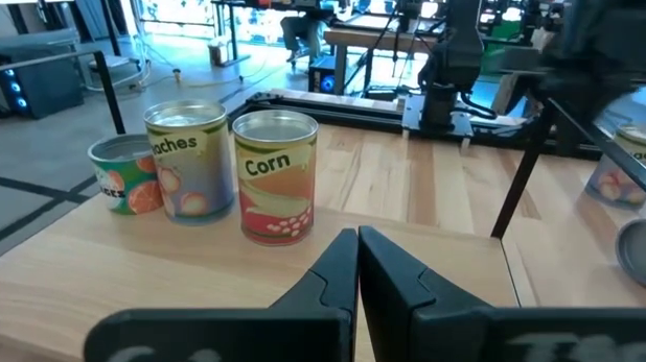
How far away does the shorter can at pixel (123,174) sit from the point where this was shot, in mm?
300
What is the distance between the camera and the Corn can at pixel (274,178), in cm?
25.9
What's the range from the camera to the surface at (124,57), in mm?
3593
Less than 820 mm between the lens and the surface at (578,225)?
Yes.
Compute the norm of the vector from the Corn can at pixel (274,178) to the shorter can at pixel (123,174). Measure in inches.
5.7
